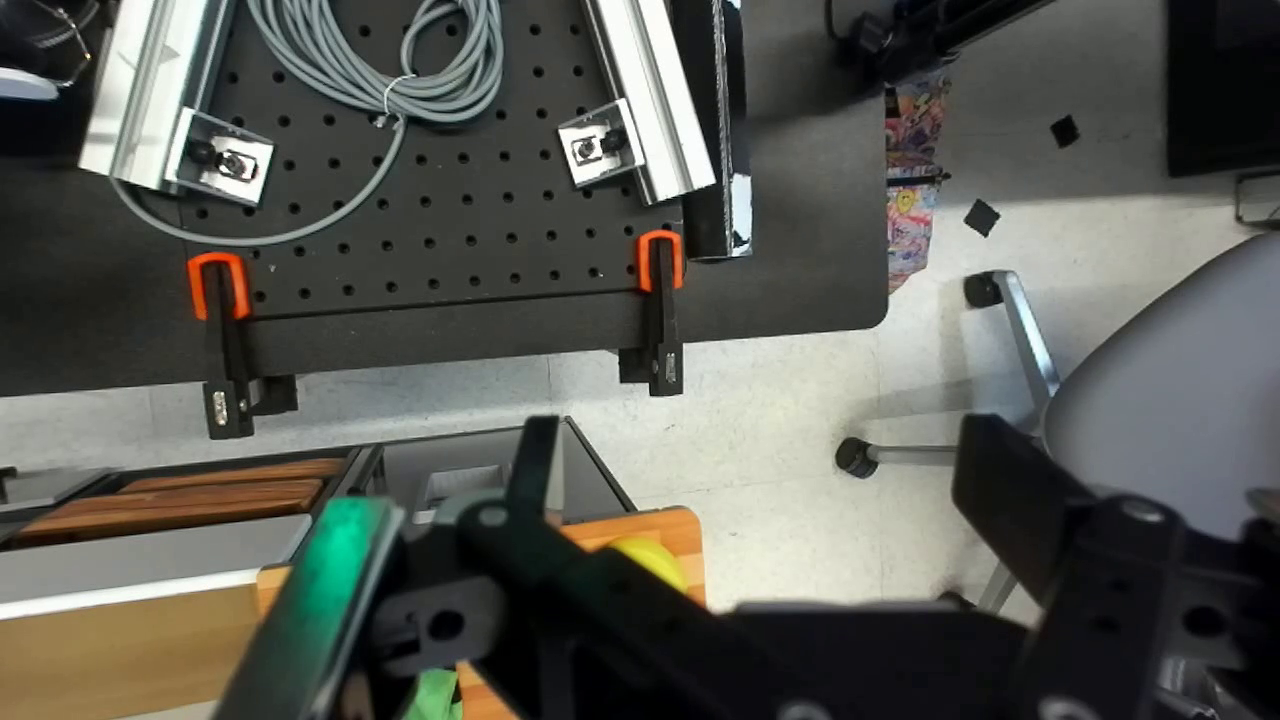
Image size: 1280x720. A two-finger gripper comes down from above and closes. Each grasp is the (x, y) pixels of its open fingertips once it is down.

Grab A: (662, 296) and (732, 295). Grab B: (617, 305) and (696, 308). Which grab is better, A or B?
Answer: B

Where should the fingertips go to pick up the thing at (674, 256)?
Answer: [[630, 312], [681, 311]]

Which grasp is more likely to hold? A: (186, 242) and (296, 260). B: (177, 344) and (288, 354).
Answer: B

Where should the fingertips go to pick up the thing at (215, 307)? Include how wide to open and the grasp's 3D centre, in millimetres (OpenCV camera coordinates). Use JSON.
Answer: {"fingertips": [[198, 345], [264, 341]], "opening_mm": 37, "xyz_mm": [-245, -11, 442]}

